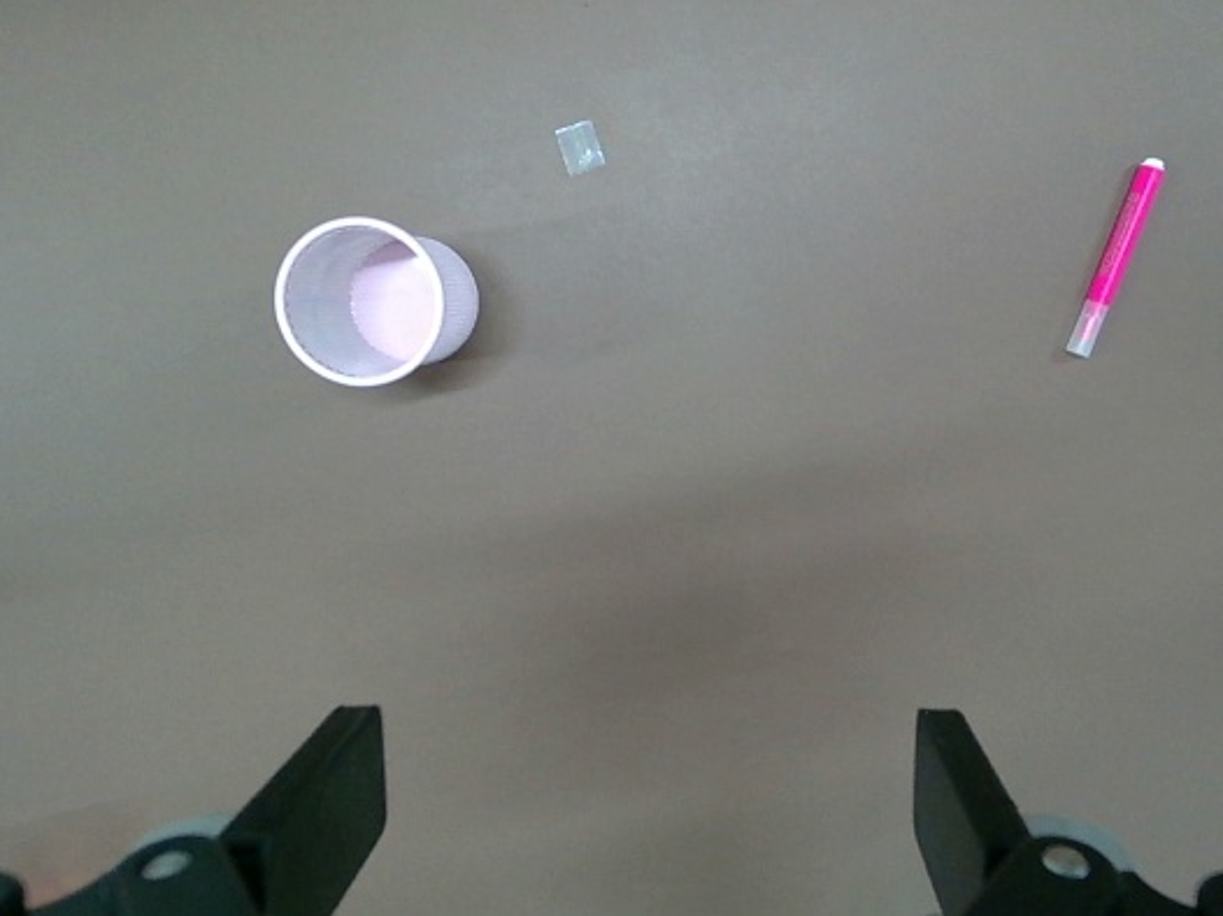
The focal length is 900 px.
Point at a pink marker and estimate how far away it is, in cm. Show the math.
Pixel: (1124, 240)
Edge pixels: (1076, 355), (1156, 159)
Apparent span = √((1156 - 1076)² + (355 - 159)²) = 212 px
Physical span ≈ 13.1 cm
Distance from the camera = focal length · physical span / apparent span = 900 · 13.1 / 212 = 55.6 cm
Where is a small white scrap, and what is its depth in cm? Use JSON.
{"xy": [580, 147], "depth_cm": 56.3}
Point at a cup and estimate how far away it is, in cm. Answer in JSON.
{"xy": [373, 298], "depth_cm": 56.7}
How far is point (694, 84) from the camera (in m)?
0.559
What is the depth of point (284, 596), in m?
0.597
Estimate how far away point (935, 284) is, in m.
0.577
